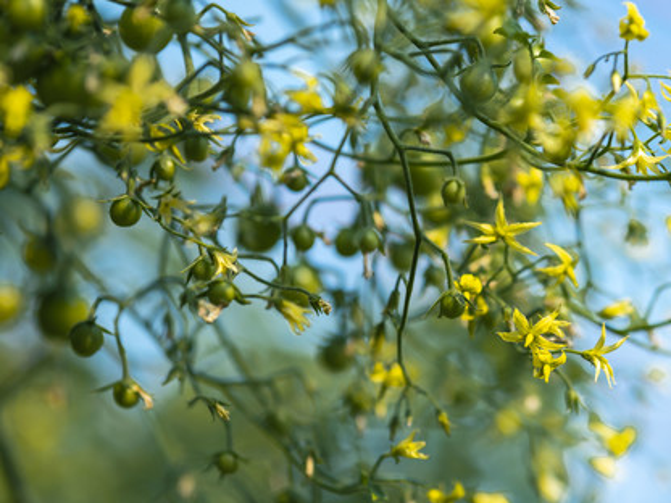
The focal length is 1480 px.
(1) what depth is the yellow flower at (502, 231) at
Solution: ~15.8 in
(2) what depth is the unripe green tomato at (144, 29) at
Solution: ~14.4 in
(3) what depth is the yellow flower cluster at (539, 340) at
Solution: ~15.6 in
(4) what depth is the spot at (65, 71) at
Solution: ~14.0 in
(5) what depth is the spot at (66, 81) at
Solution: ~13.9 in
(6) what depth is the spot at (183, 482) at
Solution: ~20.4 in
